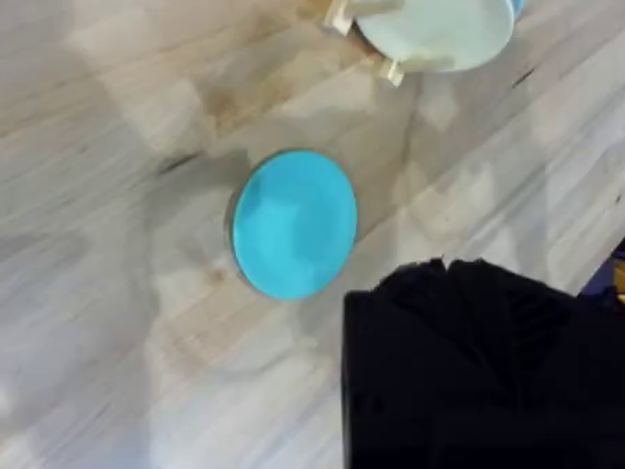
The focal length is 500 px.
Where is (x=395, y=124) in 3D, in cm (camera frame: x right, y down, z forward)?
(7.3, -9.7, 44.1)

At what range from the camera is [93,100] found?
0.967 feet

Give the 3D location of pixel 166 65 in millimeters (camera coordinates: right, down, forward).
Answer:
(-91, -105, 316)

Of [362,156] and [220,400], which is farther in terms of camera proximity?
[362,156]

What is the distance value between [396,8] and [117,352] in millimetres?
300

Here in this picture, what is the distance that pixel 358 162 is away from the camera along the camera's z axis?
422 mm

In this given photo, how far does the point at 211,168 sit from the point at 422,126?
0.705 ft

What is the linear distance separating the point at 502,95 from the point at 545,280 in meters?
0.265

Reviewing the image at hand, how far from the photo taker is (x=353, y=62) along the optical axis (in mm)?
402

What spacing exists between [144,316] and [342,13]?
0.255 meters

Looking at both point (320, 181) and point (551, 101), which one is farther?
point (551, 101)

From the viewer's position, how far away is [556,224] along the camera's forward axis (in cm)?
64.5

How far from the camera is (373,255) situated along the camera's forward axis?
1.484ft

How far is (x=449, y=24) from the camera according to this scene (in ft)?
1.153

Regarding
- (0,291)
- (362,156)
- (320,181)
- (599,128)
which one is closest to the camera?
(0,291)

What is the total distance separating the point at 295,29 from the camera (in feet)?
1.199

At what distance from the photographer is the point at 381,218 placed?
1.478 ft

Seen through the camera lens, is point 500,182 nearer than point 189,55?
No

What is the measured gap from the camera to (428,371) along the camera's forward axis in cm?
13.5

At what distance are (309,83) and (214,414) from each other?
0.849 ft

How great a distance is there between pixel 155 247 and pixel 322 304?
15.4 centimetres

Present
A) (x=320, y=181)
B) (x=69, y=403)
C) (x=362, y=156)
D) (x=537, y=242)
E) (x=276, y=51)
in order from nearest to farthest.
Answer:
(x=69, y=403)
(x=276, y=51)
(x=320, y=181)
(x=362, y=156)
(x=537, y=242)

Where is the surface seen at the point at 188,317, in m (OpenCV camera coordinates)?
(-0.086, 0.058, 0.353)
